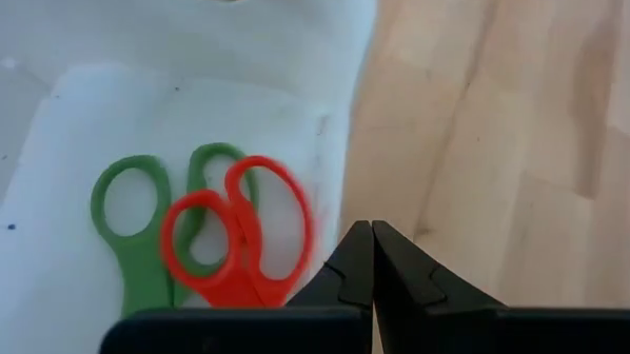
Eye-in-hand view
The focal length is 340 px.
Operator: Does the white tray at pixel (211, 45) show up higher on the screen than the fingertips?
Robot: yes
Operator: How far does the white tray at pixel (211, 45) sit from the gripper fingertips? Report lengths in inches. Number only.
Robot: 5
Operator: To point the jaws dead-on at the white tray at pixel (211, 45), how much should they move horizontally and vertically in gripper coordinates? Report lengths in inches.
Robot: 3 left / 2 up
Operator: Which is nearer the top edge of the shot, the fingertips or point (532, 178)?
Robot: point (532, 178)
